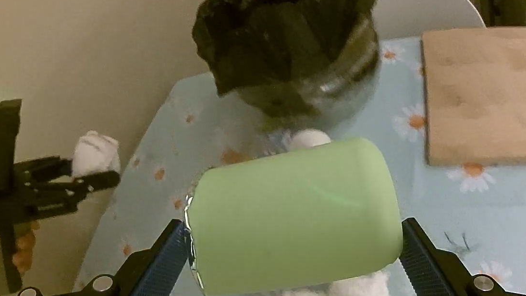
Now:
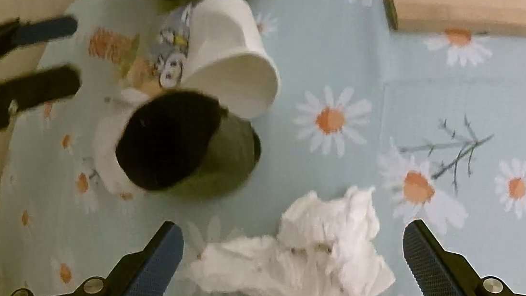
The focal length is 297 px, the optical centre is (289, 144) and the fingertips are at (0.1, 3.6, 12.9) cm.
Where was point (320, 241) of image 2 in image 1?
out of view
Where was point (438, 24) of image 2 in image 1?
[459, 160]
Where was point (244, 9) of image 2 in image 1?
[326, 144]
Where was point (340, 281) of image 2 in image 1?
out of view
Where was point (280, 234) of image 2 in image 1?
[329, 291]
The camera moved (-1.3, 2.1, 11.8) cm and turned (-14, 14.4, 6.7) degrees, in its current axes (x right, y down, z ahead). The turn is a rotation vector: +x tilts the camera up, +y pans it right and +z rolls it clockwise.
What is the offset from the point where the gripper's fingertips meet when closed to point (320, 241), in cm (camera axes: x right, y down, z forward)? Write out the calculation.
In image 1: out of view, so can't triangulate
Depth by eye ≈ 14.1 cm
Right of the camera ≈ 1.5 cm
Down from the camera ≈ 4.8 cm
From the fingertips = (right, down, depth) − fingertips = (1.5, 4.8, 14.1) − (0.1, 3.6, 12.9) = (1.4, 1.2, 1.2) cm
Between the fingers? maybe
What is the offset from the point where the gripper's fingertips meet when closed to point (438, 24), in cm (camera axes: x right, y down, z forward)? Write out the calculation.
In image 1: (459, 160)
Lens distortion: large, but it mostly cancels out here
Without the rotation = (459, 160) rotated by (14, -14.4, -6.7) degrees = (370, 74)
Parallax in x = 370 − 438 = -68 px
Pixels from centre = 370 − 289 = 81 px
Depth = (focal length × move right − pixels from centre × move ahead) ÷ parallax = (297 × (-1.3) − 81 × 11.8) ÷ (-68) = (-386.1 − 955.8) ÷ (-68) = -1341.9 ÷ (-68) = 19.7 cm
Right of the camera ≈ 11.6 cm
Down from the camera ≈ -9.4 cm
From the fingertips = (right, down, depth) − fingertips = (11.6, -9.4, 19.7) − (0.1, 3.6, 12.9) = (11.5, -13.0, 6.8) cm
Between the fingers? no
